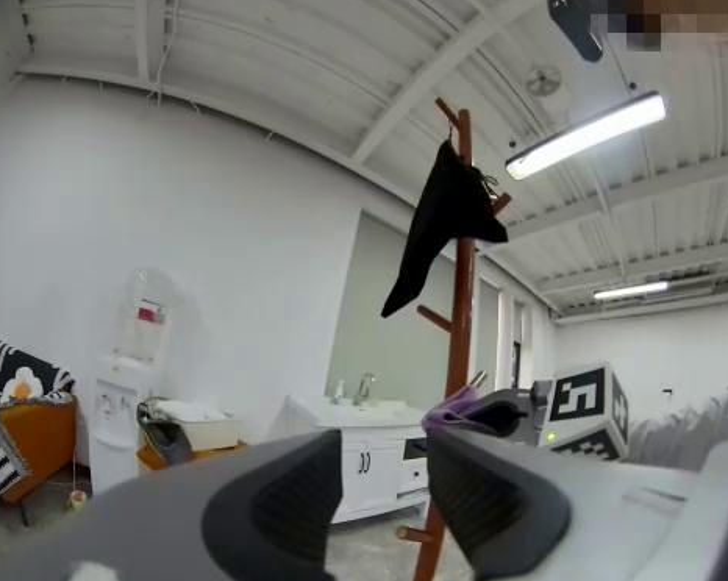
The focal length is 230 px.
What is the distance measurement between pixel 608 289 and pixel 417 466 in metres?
3.759

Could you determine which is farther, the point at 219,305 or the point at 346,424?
the point at 219,305

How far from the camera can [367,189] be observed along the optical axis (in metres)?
2.162

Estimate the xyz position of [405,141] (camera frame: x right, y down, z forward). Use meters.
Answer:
(0.316, -1.243, 1.787)

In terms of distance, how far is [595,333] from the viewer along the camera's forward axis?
120.75 inches

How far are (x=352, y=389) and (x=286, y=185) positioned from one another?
1.665m

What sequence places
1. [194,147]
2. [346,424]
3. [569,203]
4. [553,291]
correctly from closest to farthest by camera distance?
[346,424]
[194,147]
[569,203]
[553,291]

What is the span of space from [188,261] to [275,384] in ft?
3.155

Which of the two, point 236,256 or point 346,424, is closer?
point 346,424

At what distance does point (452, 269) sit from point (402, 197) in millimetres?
1091

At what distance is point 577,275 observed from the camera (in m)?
2.789

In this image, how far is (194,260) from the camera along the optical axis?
135.2 cm

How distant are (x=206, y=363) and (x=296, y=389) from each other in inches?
23.11

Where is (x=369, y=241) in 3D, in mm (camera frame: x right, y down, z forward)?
(45, -442, 2100)

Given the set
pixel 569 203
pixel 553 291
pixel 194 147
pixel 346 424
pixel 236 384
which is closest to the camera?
pixel 346 424

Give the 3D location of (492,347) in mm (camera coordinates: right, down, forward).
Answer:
(1725, 746, 2809)

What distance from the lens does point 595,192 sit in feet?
5.102

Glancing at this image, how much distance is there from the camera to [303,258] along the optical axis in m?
1.724

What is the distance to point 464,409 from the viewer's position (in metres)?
0.263

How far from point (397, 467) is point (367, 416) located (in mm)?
388

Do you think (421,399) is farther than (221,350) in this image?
Yes

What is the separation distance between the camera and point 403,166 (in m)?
2.037

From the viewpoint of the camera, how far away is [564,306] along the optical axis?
367.6 cm
